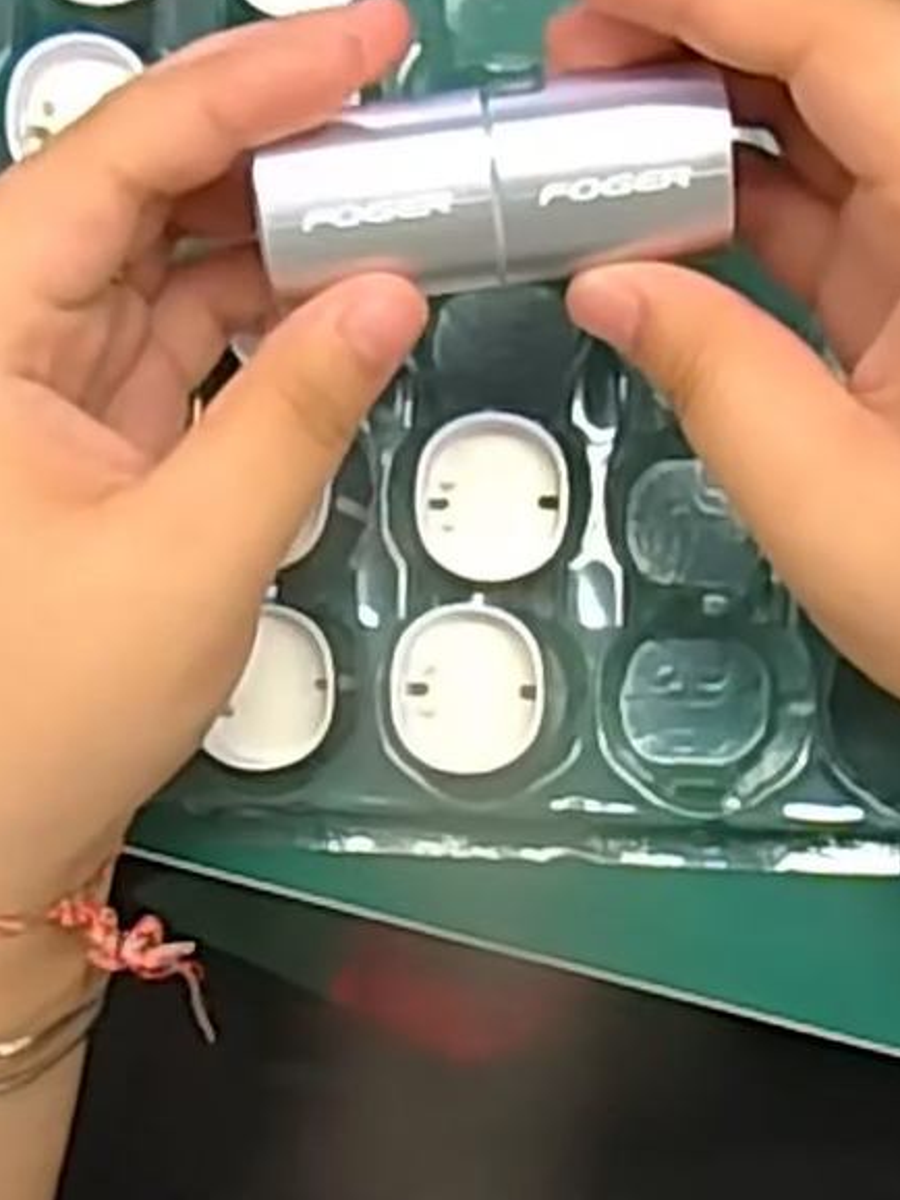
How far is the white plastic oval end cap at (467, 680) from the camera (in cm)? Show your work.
Endpoints: (470, 602), (469, 780)
True size ≈ 3.3 cm
Apparent size = √((470 - 469)² + (780 - 602)²) = 178 px
Focal length ≈ 1650 px
Distance from the camera = focal length · true size / apparent size = 1650 · 3.3 / 178 = 30.6 cm
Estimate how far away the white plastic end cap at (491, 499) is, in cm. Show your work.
Endpoints: (491, 412), (491, 587)
True size ≈ 3.3 cm
Apparent size = 587 - 412 = 175 px
Distance from the camera = focal length · true size / apparent size = 1650 · 3.3 / 175 = 31.1 cm
